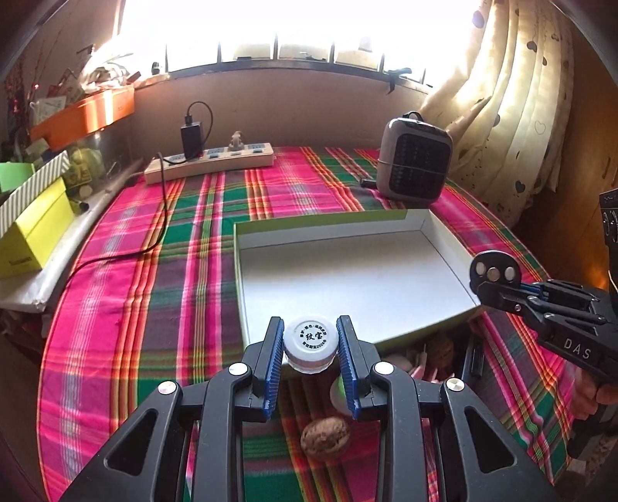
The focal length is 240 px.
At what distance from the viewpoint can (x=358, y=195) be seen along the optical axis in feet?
1.171

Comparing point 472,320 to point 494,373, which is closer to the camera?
point 494,373

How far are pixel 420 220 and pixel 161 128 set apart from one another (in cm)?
61.1

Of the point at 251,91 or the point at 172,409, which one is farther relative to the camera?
the point at 251,91

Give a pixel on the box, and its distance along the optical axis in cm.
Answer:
[347, 270], 23.6 cm

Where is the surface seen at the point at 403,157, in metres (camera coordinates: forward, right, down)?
(0.303, 0.137, -0.152)

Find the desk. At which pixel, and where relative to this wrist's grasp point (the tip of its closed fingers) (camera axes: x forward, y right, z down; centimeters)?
[128,309], offset (4.8, -17.5, 1.0)

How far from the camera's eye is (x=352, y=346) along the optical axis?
9.1 cm

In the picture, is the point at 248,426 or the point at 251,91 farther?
the point at 251,91

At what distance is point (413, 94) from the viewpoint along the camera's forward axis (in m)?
0.495

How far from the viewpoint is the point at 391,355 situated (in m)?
0.159

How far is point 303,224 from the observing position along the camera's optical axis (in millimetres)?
244

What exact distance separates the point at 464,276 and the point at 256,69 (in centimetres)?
59.2

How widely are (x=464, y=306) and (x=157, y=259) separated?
0.338 m

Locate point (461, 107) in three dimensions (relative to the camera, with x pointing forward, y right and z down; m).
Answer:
(0.437, 0.409, -0.416)

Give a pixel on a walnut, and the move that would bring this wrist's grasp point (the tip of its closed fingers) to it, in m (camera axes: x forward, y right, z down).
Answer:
(325, 438), offset (-0.023, 0.010, 0.065)

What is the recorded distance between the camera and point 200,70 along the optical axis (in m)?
0.386

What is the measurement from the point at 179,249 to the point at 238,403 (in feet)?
0.736

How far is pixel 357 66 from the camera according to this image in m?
0.451

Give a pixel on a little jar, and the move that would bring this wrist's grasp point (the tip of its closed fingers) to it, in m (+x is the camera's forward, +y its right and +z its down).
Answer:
(309,344), offset (-0.027, 0.001, 0.002)

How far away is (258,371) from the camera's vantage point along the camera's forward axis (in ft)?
0.253
